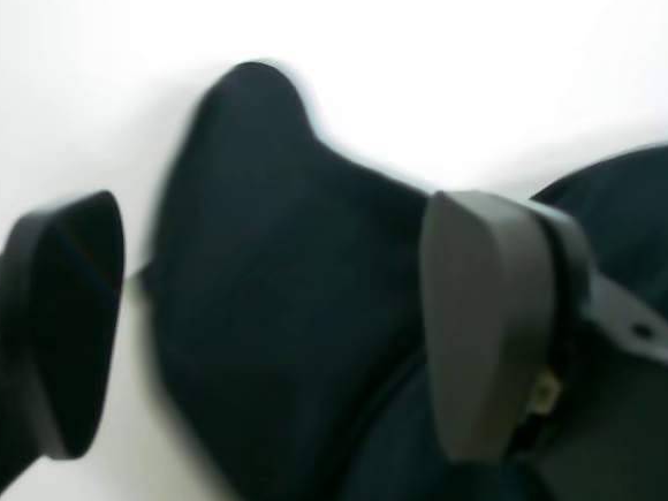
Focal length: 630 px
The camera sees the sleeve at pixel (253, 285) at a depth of 23.2 centimeters.
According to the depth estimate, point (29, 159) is 24.5 centimeters from the camera.
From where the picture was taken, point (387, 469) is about 21.8 centimeters away.
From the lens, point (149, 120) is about 25.4 centimeters away.
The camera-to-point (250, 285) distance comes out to 23.2 centimeters.
